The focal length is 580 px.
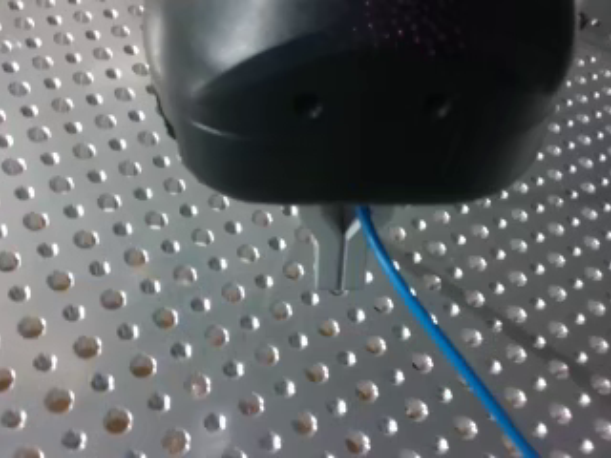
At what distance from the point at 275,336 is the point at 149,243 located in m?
0.063

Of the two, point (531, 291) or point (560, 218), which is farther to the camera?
point (560, 218)

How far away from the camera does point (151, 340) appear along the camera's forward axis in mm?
209

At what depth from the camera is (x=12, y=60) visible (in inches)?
10.56

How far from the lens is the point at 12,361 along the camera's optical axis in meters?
0.192

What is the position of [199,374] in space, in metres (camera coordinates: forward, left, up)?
(0.207, 0.038, -0.053)

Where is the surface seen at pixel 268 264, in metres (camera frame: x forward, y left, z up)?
(0.242, 0.016, -0.015)

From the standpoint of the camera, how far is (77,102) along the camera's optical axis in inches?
10.39

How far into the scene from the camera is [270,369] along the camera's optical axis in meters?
0.215

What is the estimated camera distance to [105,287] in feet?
0.710

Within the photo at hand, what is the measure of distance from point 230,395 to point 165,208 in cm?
8.5

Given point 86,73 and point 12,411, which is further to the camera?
point 86,73

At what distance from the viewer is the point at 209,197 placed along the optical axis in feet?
0.831

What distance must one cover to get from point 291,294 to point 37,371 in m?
0.097

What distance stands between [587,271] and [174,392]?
20.7cm

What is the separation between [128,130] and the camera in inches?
10.34

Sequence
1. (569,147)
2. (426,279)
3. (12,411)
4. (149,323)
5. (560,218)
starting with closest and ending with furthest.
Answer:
(12,411) → (149,323) → (426,279) → (560,218) → (569,147)

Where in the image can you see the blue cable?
[430,334]
